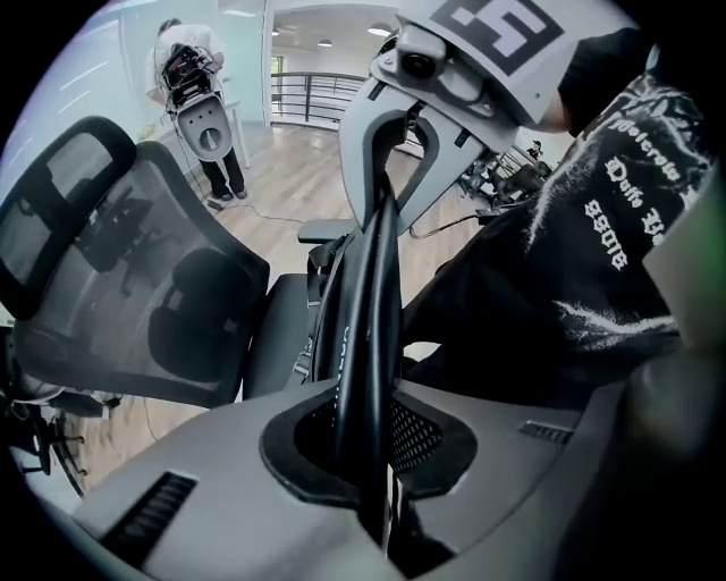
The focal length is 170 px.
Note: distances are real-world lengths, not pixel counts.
**What is the direct line distance between pixel (360, 198) and pixel (382, 151)? Tell me briefly.**
Somewhere around 0.05 m.

**Estimate how far from the lens pixel (382, 151) is. Answer in a sentence.**
That's 0.12 m.

**Say which is more distant from the camera: pixel (297, 289) or pixel (439, 224). Answer in a sentence.**
Pixel (439, 224) lies farther out.

**How far is pixel (360, 198) from me, looking through this camera? Tell me briefly.**
0.12 m.

**For pixel (463, 210) and pixel (411, 281), whose distance to the camera is larger? Tell me briefly.**
Pixel (463, 210), by depth.

**0.046 m — is pixel (442, 179) closer than that to the camera? (Y/N)**
N

